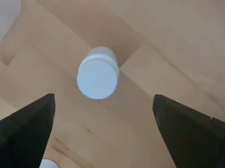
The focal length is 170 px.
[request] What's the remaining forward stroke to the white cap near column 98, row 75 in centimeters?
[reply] Approx. 4.7 cm
